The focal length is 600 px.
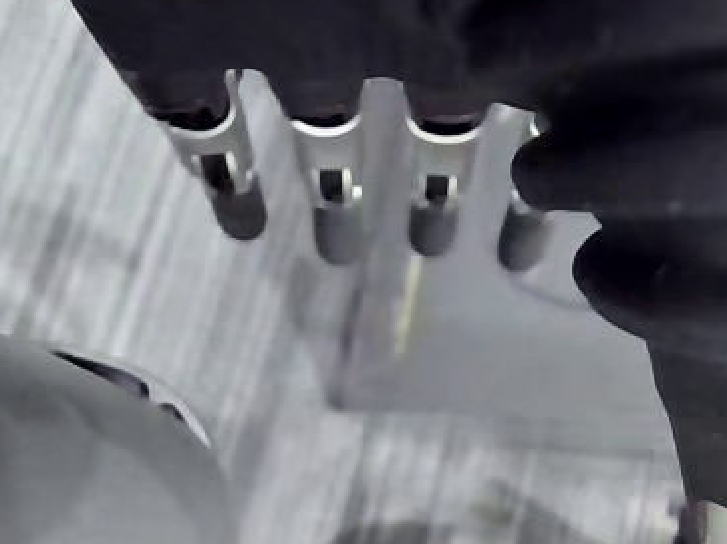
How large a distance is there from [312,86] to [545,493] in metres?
0.719

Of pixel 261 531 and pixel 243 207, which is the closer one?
pixel 243 207

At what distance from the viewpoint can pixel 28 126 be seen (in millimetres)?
575

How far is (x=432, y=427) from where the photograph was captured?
667mm

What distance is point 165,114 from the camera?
12.7cm

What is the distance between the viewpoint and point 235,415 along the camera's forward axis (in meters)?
0.588

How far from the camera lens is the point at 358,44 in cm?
8.2

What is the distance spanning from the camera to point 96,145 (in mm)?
594

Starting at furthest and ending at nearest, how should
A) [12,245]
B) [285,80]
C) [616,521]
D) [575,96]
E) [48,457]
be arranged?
[616,521] > [12,245] > [48,457] > [285,80] > [575,96]

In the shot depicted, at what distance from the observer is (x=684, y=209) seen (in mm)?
50

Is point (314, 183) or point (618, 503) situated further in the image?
point (618, 503)

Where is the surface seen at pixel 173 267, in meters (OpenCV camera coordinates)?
(-0.185, -0.002, 0.597)

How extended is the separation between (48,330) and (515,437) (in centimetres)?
51.8

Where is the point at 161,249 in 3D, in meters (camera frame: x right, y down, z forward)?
(-0.195, -0.019, 0.596)

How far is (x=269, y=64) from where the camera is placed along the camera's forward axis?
95 mm

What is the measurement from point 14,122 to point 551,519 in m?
0.710

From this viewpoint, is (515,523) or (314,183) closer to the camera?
(314,183)

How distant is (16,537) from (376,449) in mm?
542

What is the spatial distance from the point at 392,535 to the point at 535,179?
24.92 inches

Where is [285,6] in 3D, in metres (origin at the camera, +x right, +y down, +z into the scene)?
(-0.009, -0.031, 0.078)

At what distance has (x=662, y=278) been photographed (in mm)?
58

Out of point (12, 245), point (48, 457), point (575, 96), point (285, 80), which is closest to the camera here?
point (575, 96)

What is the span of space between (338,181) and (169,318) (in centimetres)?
46.1
